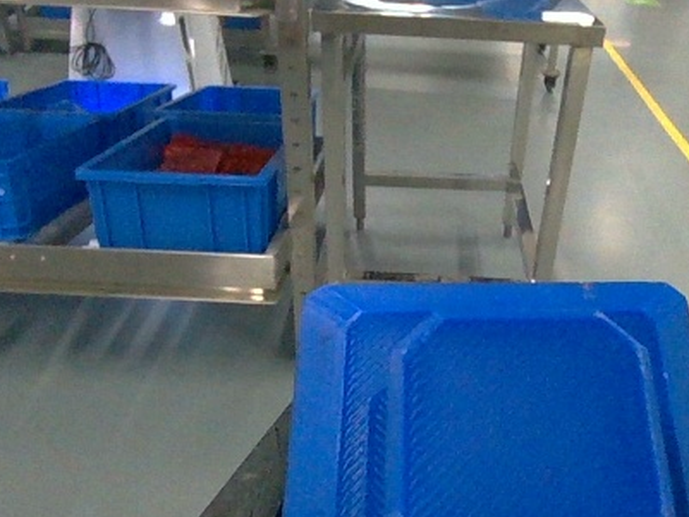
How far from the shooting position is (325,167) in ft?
4.775

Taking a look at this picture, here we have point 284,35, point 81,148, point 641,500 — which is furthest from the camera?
point 81,148

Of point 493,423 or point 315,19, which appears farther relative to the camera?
point 315,19

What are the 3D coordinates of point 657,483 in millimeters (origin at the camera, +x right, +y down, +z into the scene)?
(30, 22, 63)

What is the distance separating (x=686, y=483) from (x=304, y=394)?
0.039 metres

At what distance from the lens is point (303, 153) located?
4.472 ft

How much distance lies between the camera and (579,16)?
1.297 metres

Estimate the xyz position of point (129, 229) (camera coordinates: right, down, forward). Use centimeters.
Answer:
(-40.4, -5.5, 138.5)

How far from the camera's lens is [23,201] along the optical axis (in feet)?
4.733

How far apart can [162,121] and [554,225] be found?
0.954 meters

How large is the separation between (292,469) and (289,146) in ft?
4.297

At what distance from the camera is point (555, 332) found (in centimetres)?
6.7

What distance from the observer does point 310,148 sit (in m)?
1.367

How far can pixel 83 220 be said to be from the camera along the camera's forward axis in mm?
1516

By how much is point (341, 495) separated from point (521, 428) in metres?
0.019

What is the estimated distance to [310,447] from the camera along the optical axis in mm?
71

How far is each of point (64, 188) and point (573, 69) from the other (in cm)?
109.5

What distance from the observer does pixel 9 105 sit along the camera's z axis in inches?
74.24

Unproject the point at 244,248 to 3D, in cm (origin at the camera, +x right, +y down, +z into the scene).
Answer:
(-18.9, -2.0, 138.0)

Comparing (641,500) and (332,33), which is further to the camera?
(332,33)

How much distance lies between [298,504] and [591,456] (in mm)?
29

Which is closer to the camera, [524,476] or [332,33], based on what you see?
[524,476]

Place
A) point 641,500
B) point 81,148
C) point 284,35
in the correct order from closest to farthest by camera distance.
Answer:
point 641,500 < point 284,35 < point 81,148
